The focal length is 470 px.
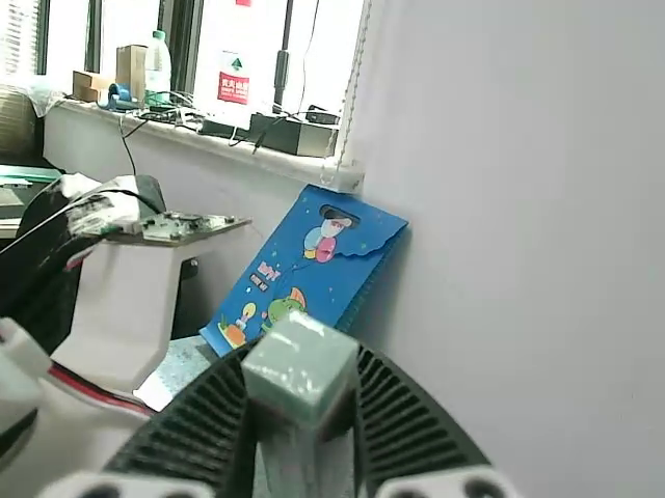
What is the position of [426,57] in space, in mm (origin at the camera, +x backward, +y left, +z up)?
(-533, -95, 218)

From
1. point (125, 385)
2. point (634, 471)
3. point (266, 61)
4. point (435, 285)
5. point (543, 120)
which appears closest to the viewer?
point (125, 385)

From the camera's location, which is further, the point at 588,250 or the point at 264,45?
the point at 264,45

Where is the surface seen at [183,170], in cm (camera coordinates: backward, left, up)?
(-99.1, 33.6, 16.7)

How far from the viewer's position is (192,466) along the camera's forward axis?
8.0 cm

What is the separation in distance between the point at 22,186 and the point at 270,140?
0.974m

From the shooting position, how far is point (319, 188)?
0.660 meters

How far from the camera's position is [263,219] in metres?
0.779

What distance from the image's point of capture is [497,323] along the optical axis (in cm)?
47.2

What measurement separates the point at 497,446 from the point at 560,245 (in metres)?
0.212

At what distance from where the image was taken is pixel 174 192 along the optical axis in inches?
40.49

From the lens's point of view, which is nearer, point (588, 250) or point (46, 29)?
point (588, 250)

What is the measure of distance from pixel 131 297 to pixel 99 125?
4.775 feet

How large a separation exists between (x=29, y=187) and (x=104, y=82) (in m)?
0.367

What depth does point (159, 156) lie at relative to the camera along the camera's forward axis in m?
1.080

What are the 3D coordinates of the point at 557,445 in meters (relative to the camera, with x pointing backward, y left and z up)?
(-0.431, -0.196, -0.180)

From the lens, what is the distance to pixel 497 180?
471 mm

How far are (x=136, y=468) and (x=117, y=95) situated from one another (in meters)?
1.397

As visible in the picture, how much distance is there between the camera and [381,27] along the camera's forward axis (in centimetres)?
57.8

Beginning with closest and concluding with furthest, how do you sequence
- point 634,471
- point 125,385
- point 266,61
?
point 125,385 → point 634,471 → point 266,61

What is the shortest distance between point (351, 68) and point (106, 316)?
53.5cm

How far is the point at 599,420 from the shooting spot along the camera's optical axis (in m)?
0.405
